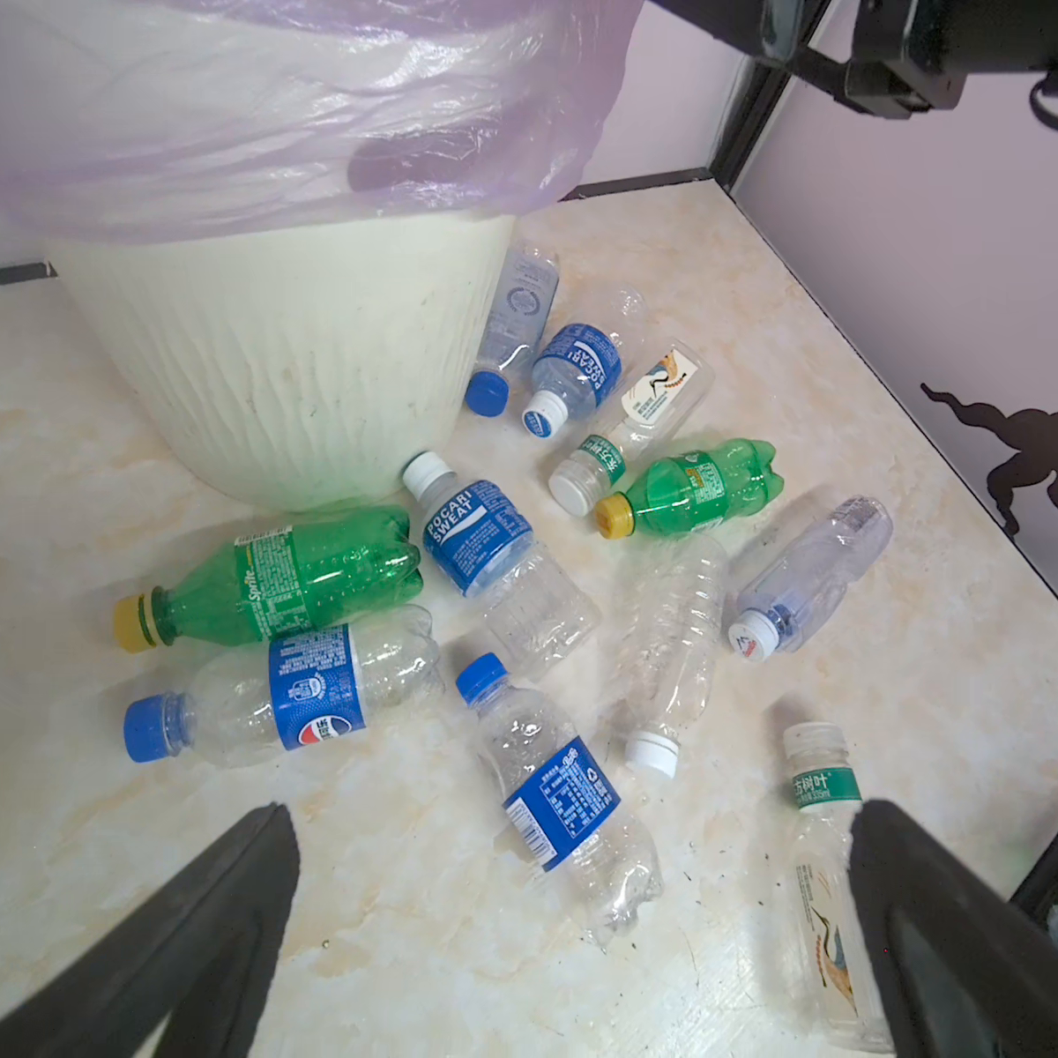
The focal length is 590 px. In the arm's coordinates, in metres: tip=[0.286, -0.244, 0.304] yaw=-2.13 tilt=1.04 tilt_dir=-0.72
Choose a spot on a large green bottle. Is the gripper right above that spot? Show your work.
Large green bottle: at (285, 582)
Where the gripper would land: (430, 884)
Offset right in the image ≈ -0.099 m
Offset up in the image ≈ 0.135 m
Image right, in the arm's axes = (cos(yaw), sin(yaw)) = (cos(-2.13), sin(-2.13)) = (-0.531, -0.848)
Image up, in the arm's axes = (-sin(yaw), cos(yaw)) = (0.848, -0.531)
Move = offset right · image right + offset up · image up = -0.099 · (-0.531, -0.848) + 0.135 · (0.848, -0.531) = (0.167, 0.012) m
Goal = tip + move = (0.286, -0.244) + (0.167, 0.012) = (0.453, -0.232) m
Length of the move = √(0.167² + 0.012²) = 0.167 m
Lined up (within 0.02 m)? 0.167 ≥ 0.02, so no
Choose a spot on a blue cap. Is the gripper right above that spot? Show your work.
Blue cap: at (484, 670)
Where the gripper would land: (430, 884)
Offset right in the image ≈ 0.019 m
Offset up in the image ≈ 0.104 m
Image right, in the arm's axes = (cos(yaw), sin(yaw)) = (cos(-2.13), sin(-2.13)) = (-0.531, -0.848)
Image up, in the arm's axes = (-sin(yaw), cos(yaw)) = (0.848, -0.531)
Move = offset right · image right + offset up · image up = 0.019 · (-0.531, -0.848) + 0.104 · (0.848, -0.531) = (0.078, -0.071) m
Goal = tip + move = (0.286, -0.244) + (0.078, -0.071) = (0.364, -0.315) m
Length of the move = √(0.078² + (-0.071)²) = 0.105 m
Lined up (within 0.02 m)? 0.105 ≥ 0.02, so no
